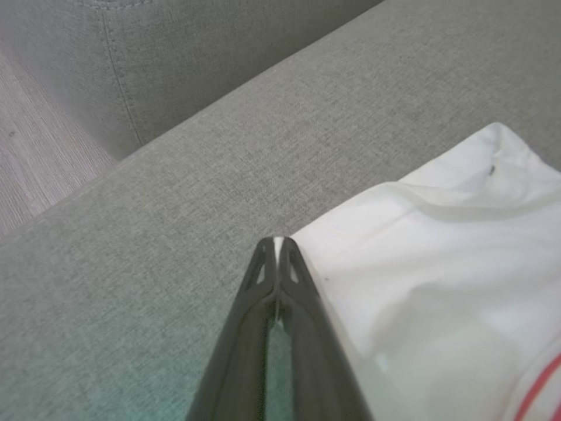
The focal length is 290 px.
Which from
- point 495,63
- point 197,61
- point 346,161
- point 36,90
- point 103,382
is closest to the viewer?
point 103,382

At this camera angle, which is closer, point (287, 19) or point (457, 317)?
point (457, 317)

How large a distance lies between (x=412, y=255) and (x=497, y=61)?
0.116 m

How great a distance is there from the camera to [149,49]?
207 mm

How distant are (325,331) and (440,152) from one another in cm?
9.6

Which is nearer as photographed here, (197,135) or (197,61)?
(197,135)

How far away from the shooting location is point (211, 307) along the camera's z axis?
0.317ft

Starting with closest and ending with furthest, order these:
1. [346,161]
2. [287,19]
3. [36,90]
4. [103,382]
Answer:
[103,382] → [346,161] → [287,19] → [36,90]

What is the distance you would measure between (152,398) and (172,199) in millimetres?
71

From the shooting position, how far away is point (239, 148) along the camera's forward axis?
126mm

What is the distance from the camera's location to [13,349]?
92 millimetres

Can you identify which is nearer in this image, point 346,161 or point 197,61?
point 346,161

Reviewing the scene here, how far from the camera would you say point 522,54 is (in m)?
0.147

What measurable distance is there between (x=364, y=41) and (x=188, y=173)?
117mm

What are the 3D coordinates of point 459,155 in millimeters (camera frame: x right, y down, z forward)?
(76, -23, 123)

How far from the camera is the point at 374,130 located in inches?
4.98

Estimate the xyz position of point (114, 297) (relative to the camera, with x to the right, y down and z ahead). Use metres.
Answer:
(-0.059, 0.031, 0.099)

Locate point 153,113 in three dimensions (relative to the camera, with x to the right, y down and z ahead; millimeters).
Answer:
(-109, -83, 245)

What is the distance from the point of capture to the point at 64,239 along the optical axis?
0.111 meters

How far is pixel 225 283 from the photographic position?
100 mm

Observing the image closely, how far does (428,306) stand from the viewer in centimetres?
10.0

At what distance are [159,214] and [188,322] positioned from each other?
0.044m

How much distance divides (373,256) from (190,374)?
7.5 cm
